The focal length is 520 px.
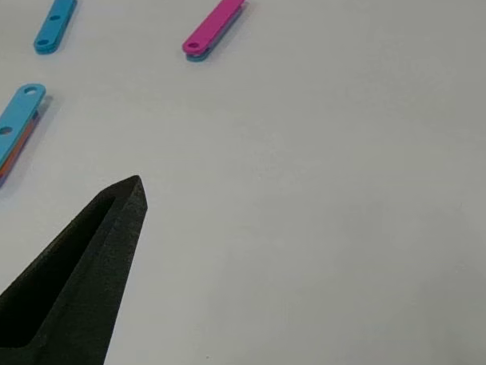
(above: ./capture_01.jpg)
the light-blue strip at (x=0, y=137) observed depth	37.1 centimeters
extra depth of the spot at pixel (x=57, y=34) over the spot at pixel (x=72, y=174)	14.2 centimeters
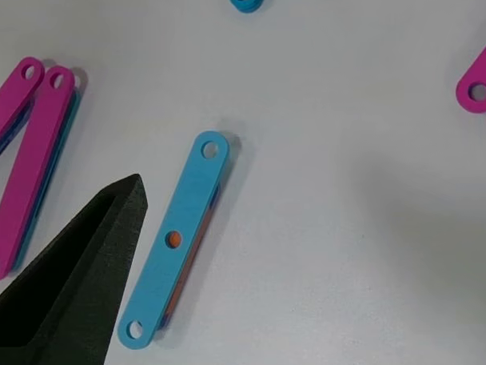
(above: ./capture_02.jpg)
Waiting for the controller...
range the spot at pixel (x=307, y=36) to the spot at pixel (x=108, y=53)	12.1 centimeters
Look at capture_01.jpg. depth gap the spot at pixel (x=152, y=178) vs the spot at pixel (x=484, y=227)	5.5 centimeters
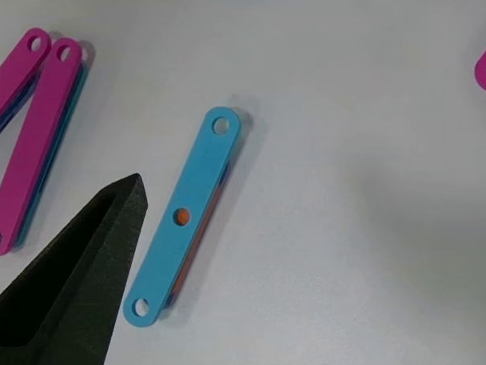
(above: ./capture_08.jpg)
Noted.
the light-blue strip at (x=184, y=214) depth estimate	27.2 centimeters
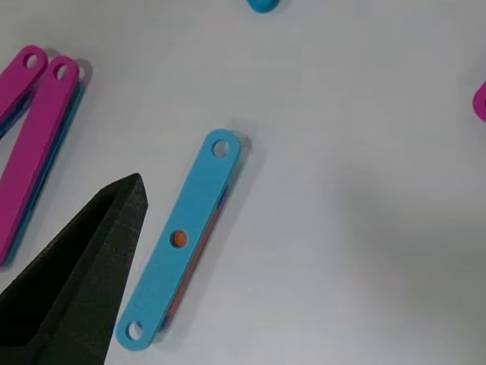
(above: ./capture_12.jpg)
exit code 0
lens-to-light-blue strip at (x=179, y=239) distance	27.1 centimeters
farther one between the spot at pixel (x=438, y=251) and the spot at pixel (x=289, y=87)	The spot at pixel (x=289, y=87)
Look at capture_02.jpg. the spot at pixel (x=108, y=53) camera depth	32.2 centimeters
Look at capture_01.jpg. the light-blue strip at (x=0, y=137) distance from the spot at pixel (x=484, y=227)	31.8 centimeters
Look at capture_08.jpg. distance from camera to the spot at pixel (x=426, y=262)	23.2 centimeters
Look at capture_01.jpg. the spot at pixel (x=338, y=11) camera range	52.8 centimeters
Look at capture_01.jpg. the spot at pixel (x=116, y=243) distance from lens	11.3 centimeters
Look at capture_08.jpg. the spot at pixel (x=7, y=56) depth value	32.4 centimeters
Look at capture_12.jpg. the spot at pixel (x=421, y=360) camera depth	22.7 centimeters
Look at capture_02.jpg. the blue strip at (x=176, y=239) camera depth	27.8 centimeters
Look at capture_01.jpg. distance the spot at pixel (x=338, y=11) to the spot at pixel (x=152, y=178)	29.4 centimeters
